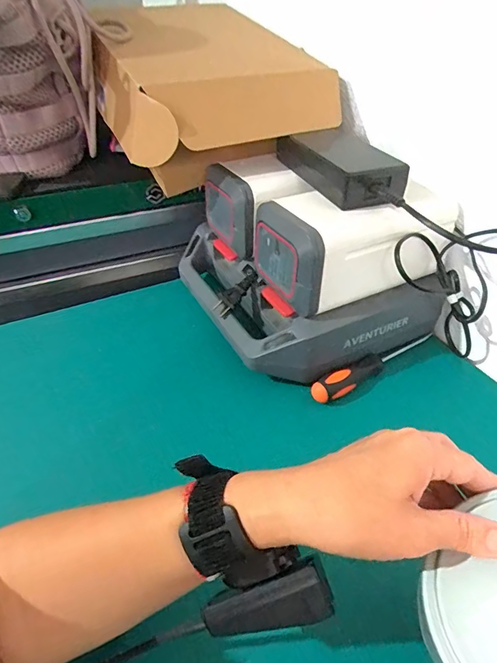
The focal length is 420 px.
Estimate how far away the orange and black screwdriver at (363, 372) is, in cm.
47.0
